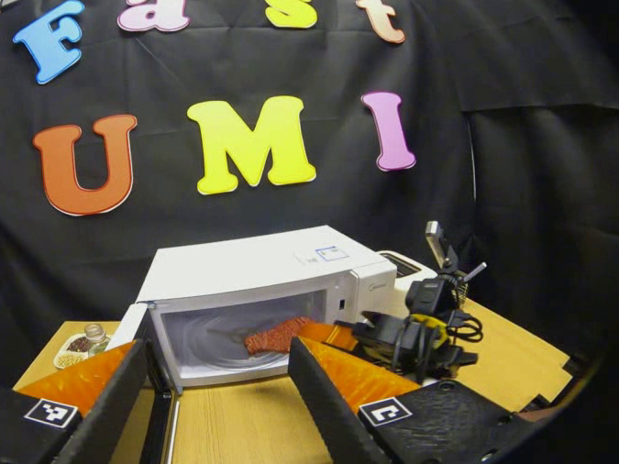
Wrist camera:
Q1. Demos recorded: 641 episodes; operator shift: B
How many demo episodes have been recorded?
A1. 641 episodes have been recorded.

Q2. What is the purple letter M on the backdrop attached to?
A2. The letter M is yellow, not purple, and it is on a black backdrop.

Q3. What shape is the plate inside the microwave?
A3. The plate inside the microwave is round.

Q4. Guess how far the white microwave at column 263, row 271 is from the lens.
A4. 43.8 cm

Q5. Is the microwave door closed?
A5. No, it's open.

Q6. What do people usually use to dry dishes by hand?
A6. A dish towel.

